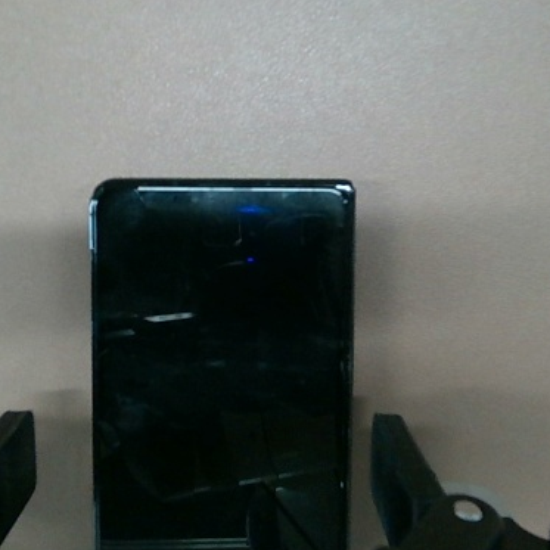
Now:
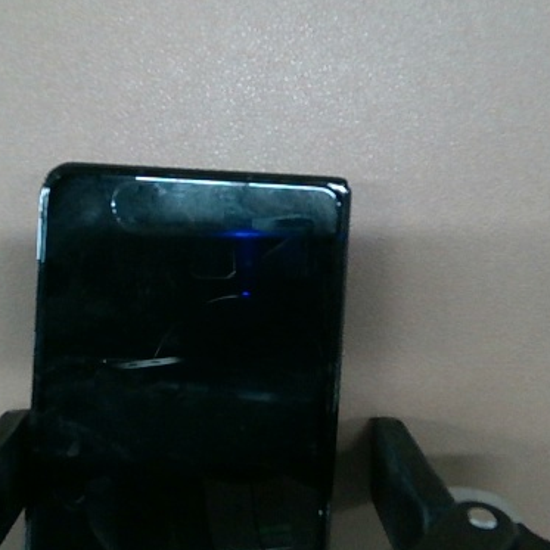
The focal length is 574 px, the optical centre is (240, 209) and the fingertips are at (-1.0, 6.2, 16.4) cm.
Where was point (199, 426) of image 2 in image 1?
[236, 395]
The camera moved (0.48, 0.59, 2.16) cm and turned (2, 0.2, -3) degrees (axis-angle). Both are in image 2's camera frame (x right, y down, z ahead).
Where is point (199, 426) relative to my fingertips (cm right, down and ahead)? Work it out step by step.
In image 1: (236, 395)
Lens distortion: small
Without the rotation = (236, 395) rotated by (-2, -0.2, 3) degrees = (224, 417)
Parallax in x = 224 - 199 = 25 px
Pixels from centre = 224 - 240 = -16 px
Depth = (focal length × move right - pixels from centre × move ahead) / parallax = (574 × 0.48 - (-16) × 2.16) / 25 = (275.52 - (-34.56)) / 25 = 310.08 / 25 = 12.4 cm
Right of the camera = (x - centre x) × depth / focal length = (199 - 240) × 12.4 / 574 = -0.9 cm
Down from the camera = (y - centre y) × depth / focal length = (426 - 209) × 12.4 / 574 = 4.7 cm
From the fingertips = (right, down, depth) - fingertips = (-0.9, 4.7, 12.4) - (-1.0, 6.2, 16.4) = (0.1, -1.5, -4.0) cm
Between the fingers? no
